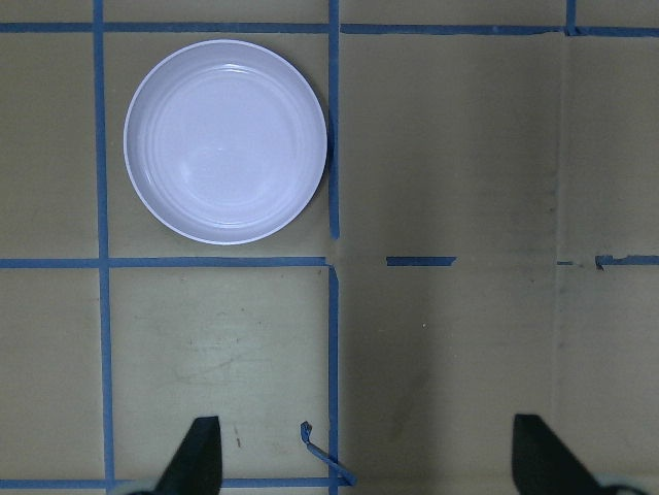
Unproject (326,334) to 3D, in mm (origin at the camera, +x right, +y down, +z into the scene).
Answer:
(-6, 91, 509)

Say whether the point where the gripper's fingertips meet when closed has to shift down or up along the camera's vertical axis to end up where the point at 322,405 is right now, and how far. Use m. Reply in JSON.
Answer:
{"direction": "down", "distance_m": 0.110}

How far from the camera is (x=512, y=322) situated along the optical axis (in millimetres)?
512

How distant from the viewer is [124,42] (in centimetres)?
48.7

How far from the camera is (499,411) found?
0.52 metres

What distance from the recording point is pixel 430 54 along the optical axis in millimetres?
494

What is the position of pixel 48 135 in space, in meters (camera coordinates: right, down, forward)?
(-0.292, -0.117, 0.491)

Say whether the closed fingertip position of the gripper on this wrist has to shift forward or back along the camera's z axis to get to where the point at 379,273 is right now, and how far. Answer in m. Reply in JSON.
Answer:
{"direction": "forward", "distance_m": 0.346}

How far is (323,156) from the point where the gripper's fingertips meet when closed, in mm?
356

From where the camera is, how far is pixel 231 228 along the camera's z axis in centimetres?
49.4

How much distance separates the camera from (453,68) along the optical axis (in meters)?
0.50

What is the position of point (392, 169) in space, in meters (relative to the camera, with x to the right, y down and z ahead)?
(0.063, -0.084, 0.500)

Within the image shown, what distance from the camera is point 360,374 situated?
51.2 cm

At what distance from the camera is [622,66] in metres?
0.50

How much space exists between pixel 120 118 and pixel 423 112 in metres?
0.31

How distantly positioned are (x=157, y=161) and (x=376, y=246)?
242 mm

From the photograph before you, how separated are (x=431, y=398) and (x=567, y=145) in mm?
304

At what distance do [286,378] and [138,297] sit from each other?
0.18m

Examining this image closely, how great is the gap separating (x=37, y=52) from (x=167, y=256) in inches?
9.67

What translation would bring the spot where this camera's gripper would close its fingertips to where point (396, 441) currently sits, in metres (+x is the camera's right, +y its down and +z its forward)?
(0.058, 0.151, 0.357)

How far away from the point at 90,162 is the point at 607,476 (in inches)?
25.62

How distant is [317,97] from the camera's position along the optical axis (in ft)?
1.62
